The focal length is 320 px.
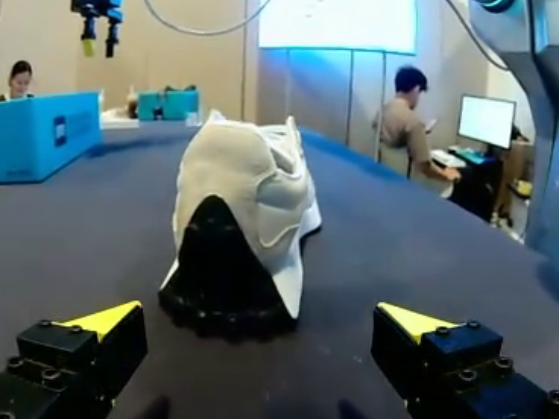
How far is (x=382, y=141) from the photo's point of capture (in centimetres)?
197.7

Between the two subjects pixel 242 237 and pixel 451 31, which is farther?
pixel 451 31

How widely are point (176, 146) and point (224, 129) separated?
615 millimetres

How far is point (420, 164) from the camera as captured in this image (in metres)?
1.805

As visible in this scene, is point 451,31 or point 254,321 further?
point 451,31

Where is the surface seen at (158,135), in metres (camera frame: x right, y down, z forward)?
(-0.345, -0.208, 0.856)

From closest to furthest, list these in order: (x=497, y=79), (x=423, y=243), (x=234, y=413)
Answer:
1. (x=234, y=413)
2. (x=423, y=243)
3. (x=497, y=79)

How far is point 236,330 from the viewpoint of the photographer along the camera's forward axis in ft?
0.611

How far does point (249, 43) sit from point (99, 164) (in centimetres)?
203.1

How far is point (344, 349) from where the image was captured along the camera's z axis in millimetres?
178

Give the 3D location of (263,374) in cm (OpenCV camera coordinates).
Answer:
(-0.8, 8.9, 15.8)

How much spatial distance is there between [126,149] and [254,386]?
0.655 m

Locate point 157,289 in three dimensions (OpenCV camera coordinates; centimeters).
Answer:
(-8.9, 6.0, 22.1)

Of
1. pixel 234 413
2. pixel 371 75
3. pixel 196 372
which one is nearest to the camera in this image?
pixel 234 413

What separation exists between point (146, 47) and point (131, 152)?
206.9 centimetres

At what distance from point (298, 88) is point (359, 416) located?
232.2 centimetres

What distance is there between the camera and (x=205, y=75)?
89.91 inches

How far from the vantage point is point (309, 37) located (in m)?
1.852

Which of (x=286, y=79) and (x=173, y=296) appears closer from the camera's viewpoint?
(x=173, y=296)

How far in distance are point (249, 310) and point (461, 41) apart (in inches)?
118.92

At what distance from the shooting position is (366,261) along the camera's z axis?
277 mm

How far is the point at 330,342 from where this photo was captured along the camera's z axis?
184 mm

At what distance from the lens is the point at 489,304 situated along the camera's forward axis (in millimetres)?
211
